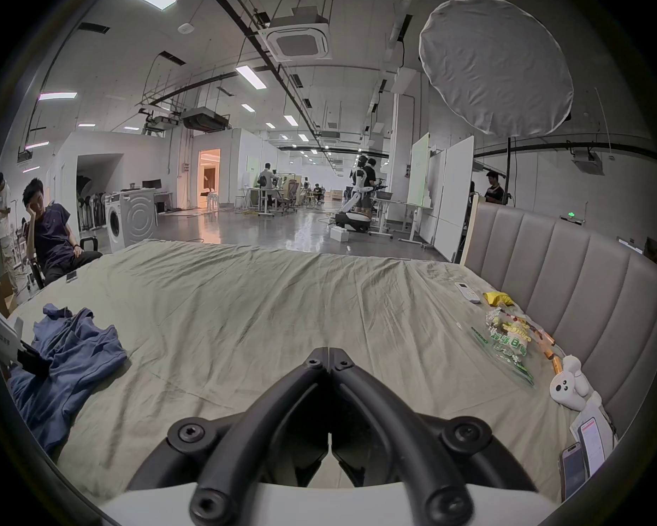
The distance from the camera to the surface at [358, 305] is 52.2 cm.
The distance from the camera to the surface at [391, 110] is 525.4 cm.
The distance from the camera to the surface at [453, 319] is 46.6 cm.
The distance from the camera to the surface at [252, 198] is 627.2 cm.
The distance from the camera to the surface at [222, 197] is 633.1 cm.
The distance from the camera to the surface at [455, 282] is 70.8 cm.
